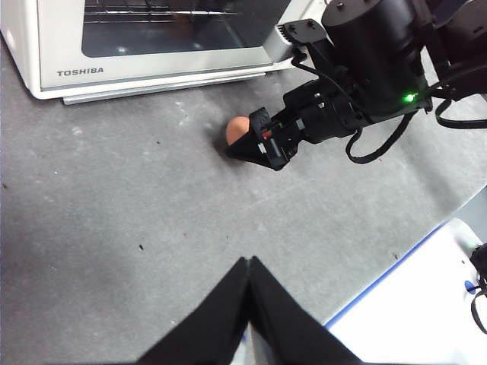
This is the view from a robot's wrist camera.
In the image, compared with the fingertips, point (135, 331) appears lower.
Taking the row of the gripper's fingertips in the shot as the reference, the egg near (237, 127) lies above it.
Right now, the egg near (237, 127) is 12 inches from the gripper tips.
